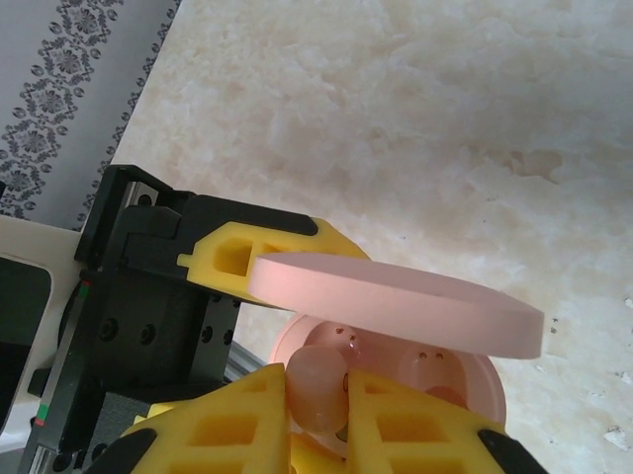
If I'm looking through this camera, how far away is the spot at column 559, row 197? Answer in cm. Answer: 31.7
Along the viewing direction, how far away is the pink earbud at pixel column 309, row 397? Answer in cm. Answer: 8.2
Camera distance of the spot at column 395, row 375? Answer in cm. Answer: 10.0
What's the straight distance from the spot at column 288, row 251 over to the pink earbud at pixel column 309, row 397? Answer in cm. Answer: 4.2
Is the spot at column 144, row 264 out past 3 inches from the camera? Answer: yes
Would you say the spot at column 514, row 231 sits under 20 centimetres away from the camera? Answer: no
